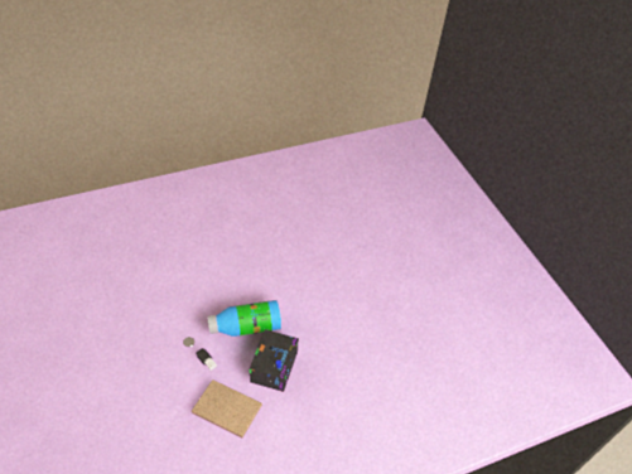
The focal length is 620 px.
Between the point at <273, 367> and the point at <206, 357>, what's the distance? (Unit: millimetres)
about 116 mm
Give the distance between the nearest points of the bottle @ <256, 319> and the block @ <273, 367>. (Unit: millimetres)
about 11 mm
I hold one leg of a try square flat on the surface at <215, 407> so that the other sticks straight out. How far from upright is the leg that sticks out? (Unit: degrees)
about 0 degrees
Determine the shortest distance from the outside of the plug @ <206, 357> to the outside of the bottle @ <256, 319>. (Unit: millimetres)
about 24 mm
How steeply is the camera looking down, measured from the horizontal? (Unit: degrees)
about 48 degrees
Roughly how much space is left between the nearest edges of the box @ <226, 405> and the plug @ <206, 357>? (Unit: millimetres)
about 20 mm
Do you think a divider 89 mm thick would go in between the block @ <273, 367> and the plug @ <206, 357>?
no
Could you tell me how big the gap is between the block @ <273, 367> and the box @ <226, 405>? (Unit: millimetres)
about 26 mm
